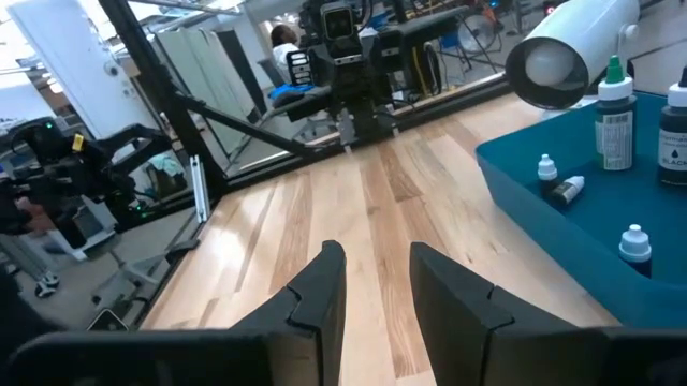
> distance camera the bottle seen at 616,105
Maybe 0.357 m.
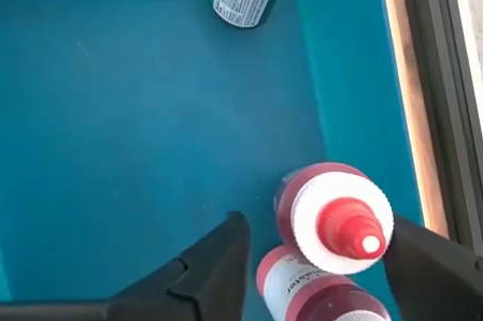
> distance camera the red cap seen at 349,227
Maybe 0.086 m.
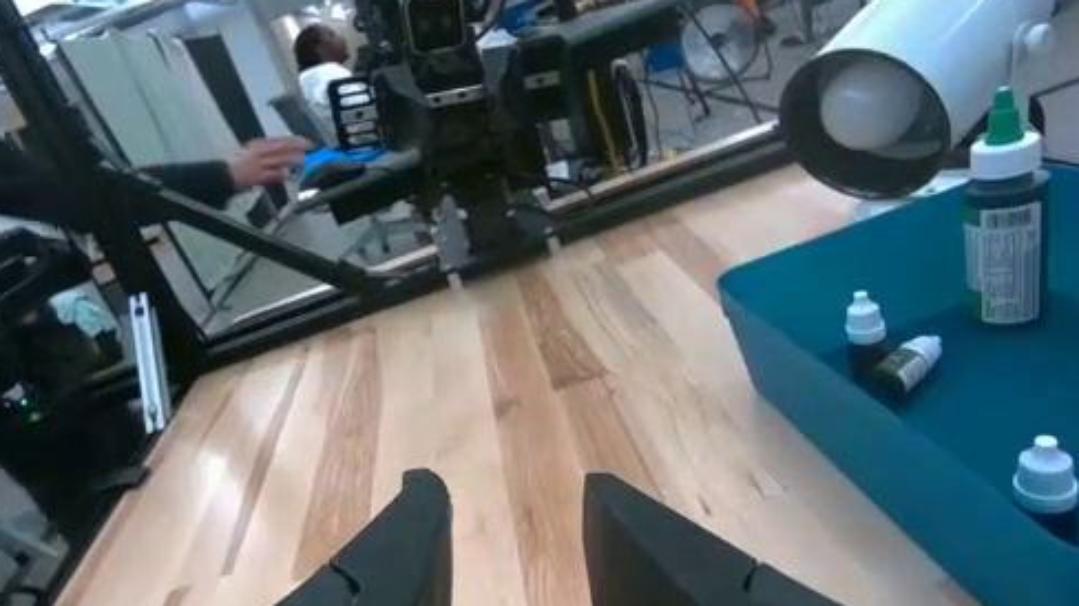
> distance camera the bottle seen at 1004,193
Maybe 0.357 m.
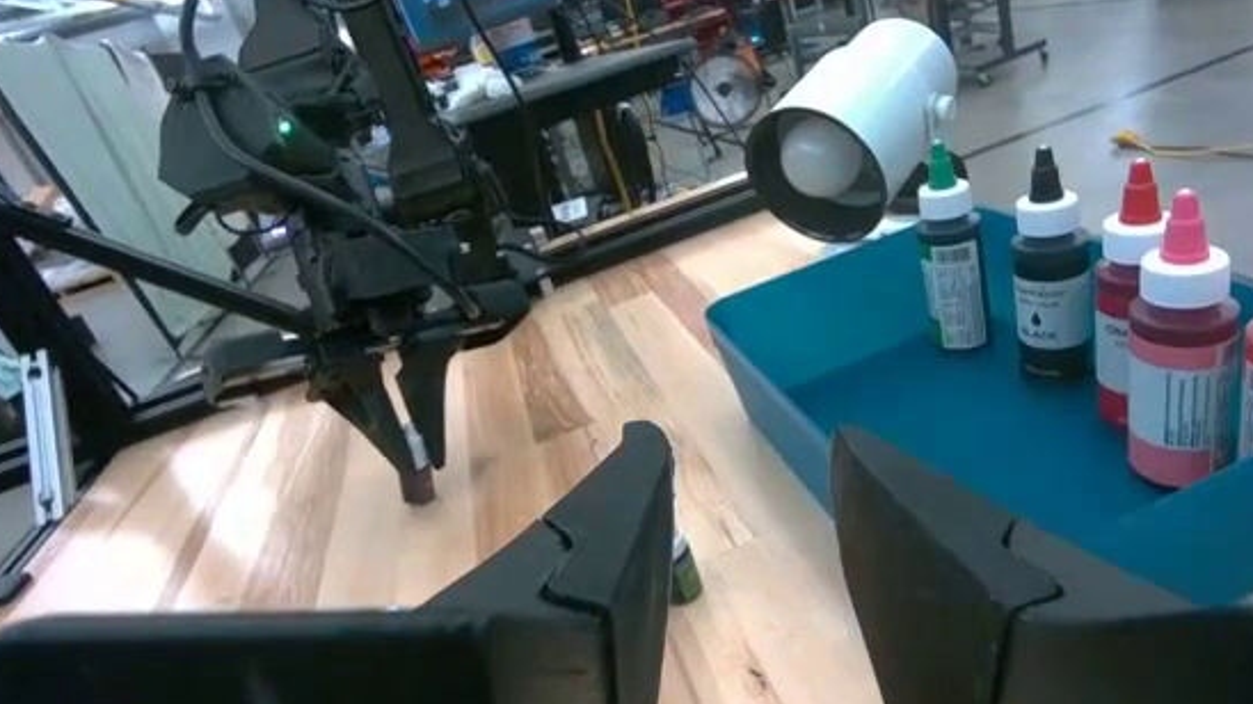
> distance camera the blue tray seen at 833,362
Maybe 0.459 m.
